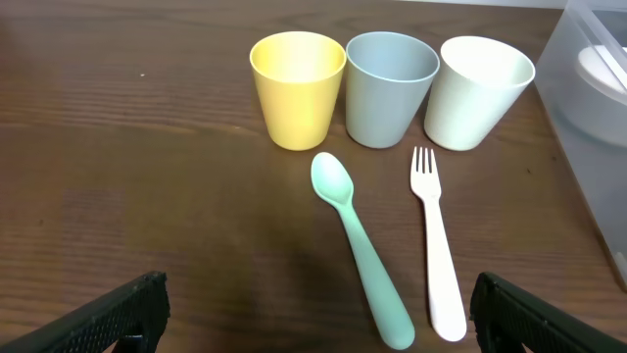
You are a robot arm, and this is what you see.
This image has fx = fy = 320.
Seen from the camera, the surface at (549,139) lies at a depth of 327 millimeters.
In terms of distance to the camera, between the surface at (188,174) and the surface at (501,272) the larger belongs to the surface at (188,174).
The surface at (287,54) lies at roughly 281 millimeters from the camera.
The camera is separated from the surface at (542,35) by 481 millimeters.
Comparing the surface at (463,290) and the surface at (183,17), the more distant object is the surface at (183,17).
